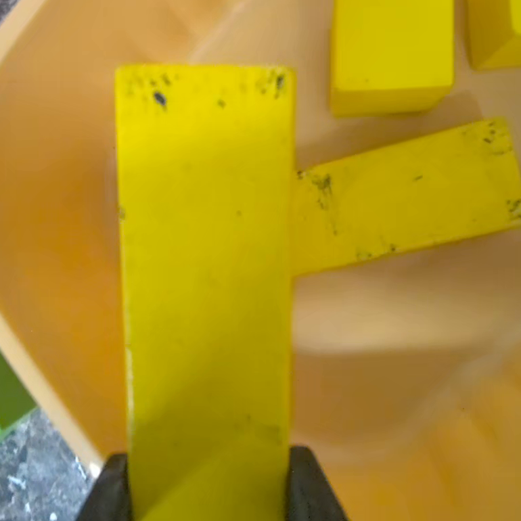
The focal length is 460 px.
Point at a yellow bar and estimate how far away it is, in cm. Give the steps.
Pixel: (205, 121)
Opposite edges: (125, 328), (290, 327)
Span in pixels = sqrt((290 - 125)**2 + (328 - 327)**2) = 165 px
Actual span ~ 2.8 cm
Depth = focal length * actual span / span in pixels = 460 * 2.8 / 165 = 7.8 cm
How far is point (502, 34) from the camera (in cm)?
12.0
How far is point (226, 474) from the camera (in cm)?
8.2
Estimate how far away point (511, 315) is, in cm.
13.9
